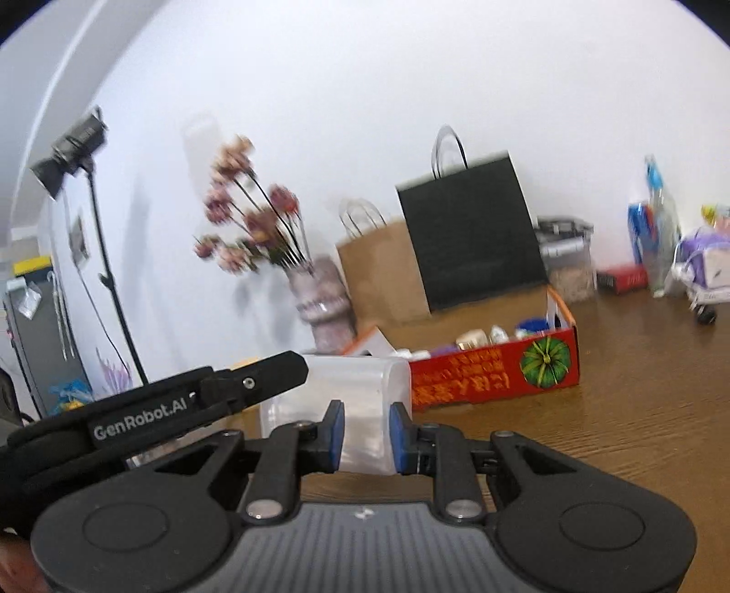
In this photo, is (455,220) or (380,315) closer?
(455,220)

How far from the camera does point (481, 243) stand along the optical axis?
2.067 ft

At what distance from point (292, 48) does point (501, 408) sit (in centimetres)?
106.4

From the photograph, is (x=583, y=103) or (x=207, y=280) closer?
(x=583, y=103)

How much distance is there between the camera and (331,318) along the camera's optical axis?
0.832 m

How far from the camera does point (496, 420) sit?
326 mm

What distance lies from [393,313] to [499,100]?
573 mm

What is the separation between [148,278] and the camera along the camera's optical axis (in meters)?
1.280

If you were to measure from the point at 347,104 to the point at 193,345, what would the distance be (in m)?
1.060

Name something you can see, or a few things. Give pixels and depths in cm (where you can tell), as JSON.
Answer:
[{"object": "lamp stand", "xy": [73, 151]}, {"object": "open red cardboard box", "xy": [493, 370], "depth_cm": 35.4}]

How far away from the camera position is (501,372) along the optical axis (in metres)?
0.351

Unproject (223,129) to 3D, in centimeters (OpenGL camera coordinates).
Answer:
(-46.8, 65.7, -90.7)

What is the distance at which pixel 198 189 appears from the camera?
1.019 metres

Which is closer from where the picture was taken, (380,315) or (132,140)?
(380,315)

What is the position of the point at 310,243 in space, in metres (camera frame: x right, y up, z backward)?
(-0.152, 0.237, -0.908)

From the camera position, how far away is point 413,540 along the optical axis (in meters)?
0.048

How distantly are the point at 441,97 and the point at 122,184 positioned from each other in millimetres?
1473

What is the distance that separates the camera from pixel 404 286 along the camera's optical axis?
757 millimetres
